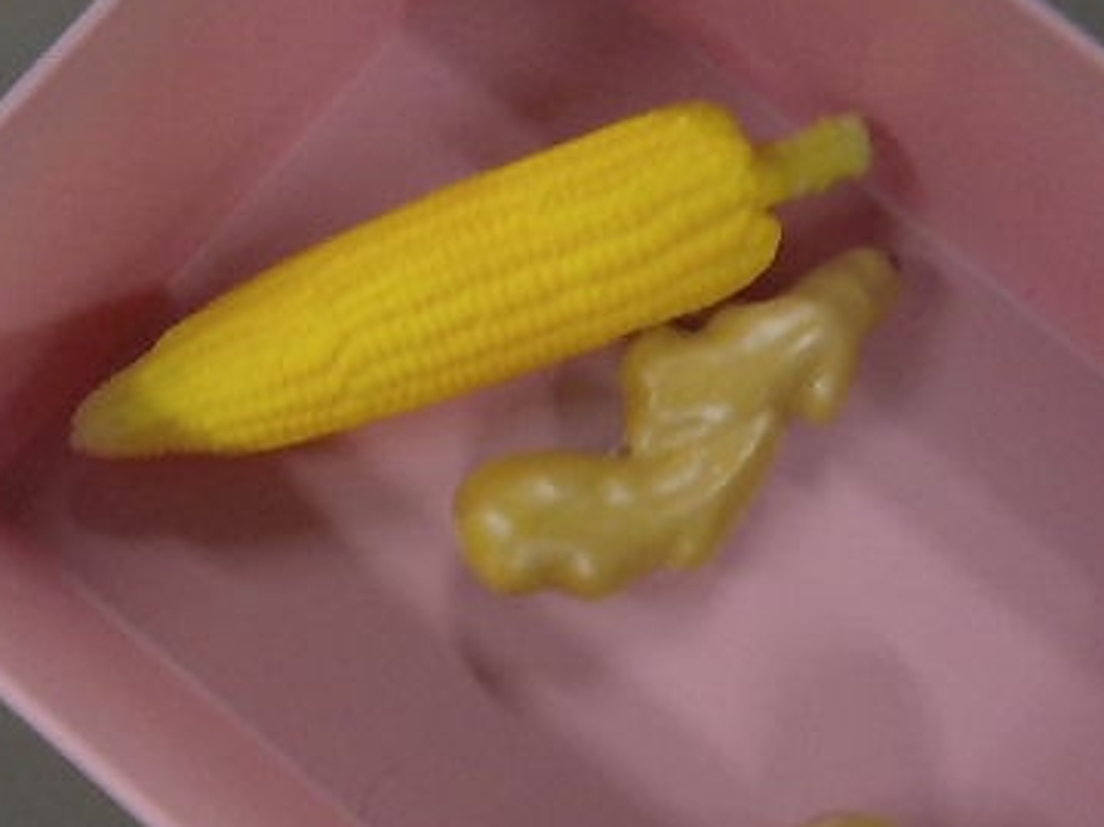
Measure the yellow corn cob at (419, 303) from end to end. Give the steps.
Real size: about 21.0 cm
Endpoints: (70, 434), (866, 138)
Size in pixels = sqrt((866 - 70)^2 + (434 - 138)^2) = 849 px
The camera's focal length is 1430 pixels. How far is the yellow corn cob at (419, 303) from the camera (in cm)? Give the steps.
Depth = focal length * real size / size in pixels = 1430 * 21.0 / 849 = 35.4 cm
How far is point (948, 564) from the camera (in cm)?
37.6
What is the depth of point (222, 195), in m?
0.378
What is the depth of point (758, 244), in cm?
34.8
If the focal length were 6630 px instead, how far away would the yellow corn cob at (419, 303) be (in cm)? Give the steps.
Depth = focal length * real size / size in pixels = 6630 * 21.0 / 849 = 164.0 cm
